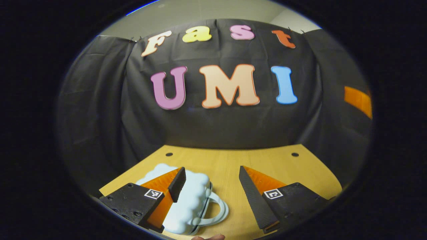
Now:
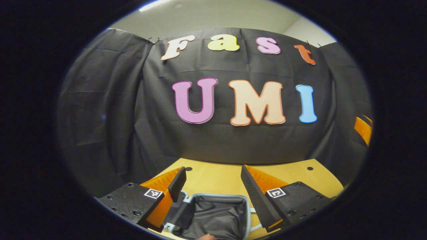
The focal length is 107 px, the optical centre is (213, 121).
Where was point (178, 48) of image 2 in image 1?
[156, 44]
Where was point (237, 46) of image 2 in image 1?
[209, 36]
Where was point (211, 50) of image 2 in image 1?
[185, 42]
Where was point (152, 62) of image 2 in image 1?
[134, 59]
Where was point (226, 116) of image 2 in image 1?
[199, 100]
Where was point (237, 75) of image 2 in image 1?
[208, 62]
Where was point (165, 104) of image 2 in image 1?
[145, 95]
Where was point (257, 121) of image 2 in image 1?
[229, 103]
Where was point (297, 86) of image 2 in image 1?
[271, 68]
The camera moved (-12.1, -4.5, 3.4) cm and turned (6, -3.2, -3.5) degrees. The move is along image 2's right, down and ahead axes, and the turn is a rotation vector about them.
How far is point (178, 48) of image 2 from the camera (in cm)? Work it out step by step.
Match in image 1: (156, 44)
Lens distortion: too large to triangulate
Depth ≈ 63.1 cm
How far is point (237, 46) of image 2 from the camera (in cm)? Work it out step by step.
Match in image 1: (209, 36)
Lens distortion: too large to triangulate
Depth ≈ 53.7 cm
